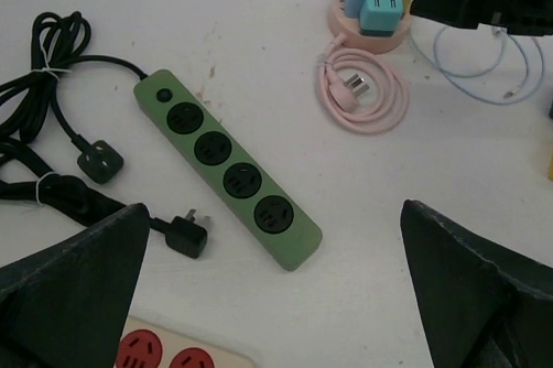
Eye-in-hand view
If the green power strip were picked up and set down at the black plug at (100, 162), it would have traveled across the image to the left.
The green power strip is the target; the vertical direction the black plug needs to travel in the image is down.
